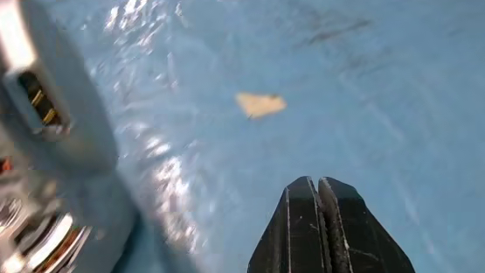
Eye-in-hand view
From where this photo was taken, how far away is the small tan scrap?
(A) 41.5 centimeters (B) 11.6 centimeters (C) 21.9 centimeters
C
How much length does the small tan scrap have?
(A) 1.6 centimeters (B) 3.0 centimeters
B
